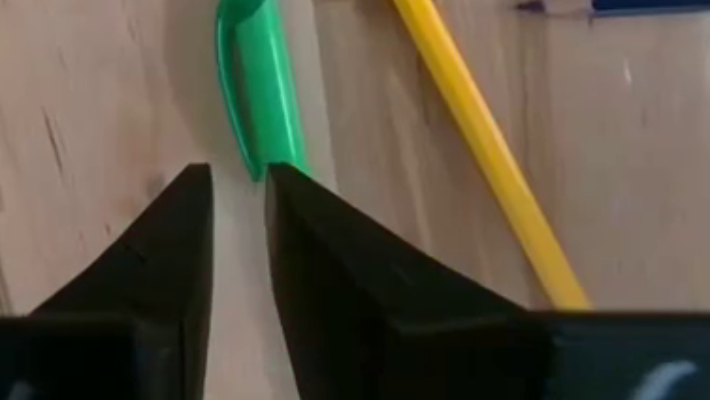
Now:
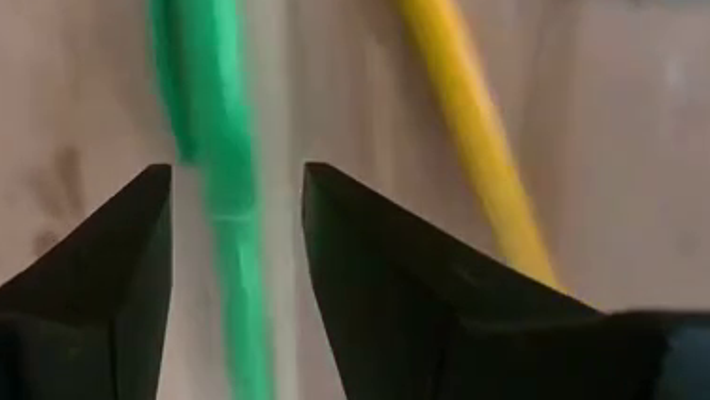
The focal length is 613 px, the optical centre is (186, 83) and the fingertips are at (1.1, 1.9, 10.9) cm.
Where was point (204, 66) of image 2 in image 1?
[263, 103]
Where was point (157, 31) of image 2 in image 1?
[224, 77]
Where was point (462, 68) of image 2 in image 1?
[466, 89]
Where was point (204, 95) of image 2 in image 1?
[265, 125]
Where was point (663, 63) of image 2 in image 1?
[618, 71]
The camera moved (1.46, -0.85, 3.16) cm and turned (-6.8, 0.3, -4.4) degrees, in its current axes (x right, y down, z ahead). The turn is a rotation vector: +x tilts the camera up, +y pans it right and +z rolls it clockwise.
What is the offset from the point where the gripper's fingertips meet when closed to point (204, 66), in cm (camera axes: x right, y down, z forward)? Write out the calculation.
Same point in image 1: (263, 103)
Lens distortion: small
Without the rotation = (263, 103) rotated by (6.8, -0.3, 4.4) degrees = (261, 36)
Shift in x = 261 − 204 = 57 px
Pixels from centre = 261 − 186 = 75 px
Depth = (focal length × move right − pixels from centre × move ahead) ÷ shift = (613 × 1.46 − 75 × 3.16) ÷ 57 = (894.98 − 237) ÷ 57 = 657.98 ÷ 57 = 11.5 cm
Right of the camera = (x − centre x) × depth ÷ focal length = (204 − 186) × 11.5 ÷ 613 = 0.3 cm
Down from the camera = (y − centre y) × depth ÷ focal length = (66 − 83) × 11.5 ÷ 613 = -0.3 cm
From the fingertips = (right, down, depth) − fingertips = (0.3, -0.3, 11.5) − (1.1, 1.9, 10.9) = (-0.8, -2.2, 0.6) cm
Is that point where the fingertips would close? no
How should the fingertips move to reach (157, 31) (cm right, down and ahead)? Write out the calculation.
Same point in image 1: (224, 77)
Lens distortion: small
Without the rotation = (224, 77) rotated by (6.8, -0.3, 4.4) degrees = (224, 7)
Shift in x = 224 − 157 = 67 px
Pixels from centre = 224 − 186 = 38 px
Depth = (focal length × move right − pixels from centre × move ahead) ÷ shift = (613 × 1.46 − 38 × 3.16) ÷ 67 = (894.98 − 120.08) ÷ 67 = 774.9 ÷ 67 = 11.6 cm
Right of the camera = (x − centre x) × depth ÷ focal length = (157 − 186) × 11.6 ÷ 613 = -0.5 cm
Down from the camera = (y − centre y) × depth ÷ focal length = (31 − 83) × 11.6 ÷ 613 = -1.0 cm
From the fingertips = (right, down, depth) − fingertips = (-0.5, -1.0, 11.6) − (1.1, 1.9, 10.9) = (-1.6, -2.9, 0.7) cm
Is that point where the fingertips would close? no
